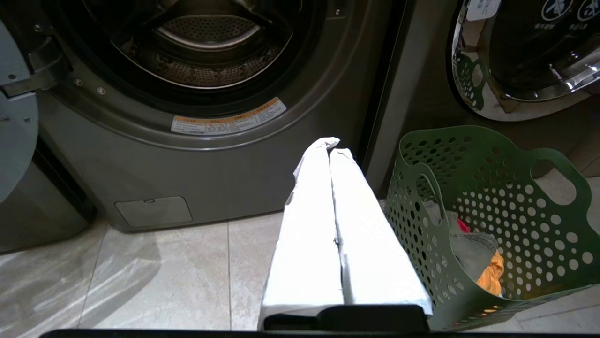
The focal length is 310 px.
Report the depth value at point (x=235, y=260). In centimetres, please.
79.1 centimetres
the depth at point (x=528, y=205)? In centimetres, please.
62.9 centimetres
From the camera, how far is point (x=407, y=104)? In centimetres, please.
67.7 centimetres
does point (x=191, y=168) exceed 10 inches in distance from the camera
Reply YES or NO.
YES
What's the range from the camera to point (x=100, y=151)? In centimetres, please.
59.7 centimetres
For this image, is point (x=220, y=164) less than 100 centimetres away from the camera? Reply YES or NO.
YES
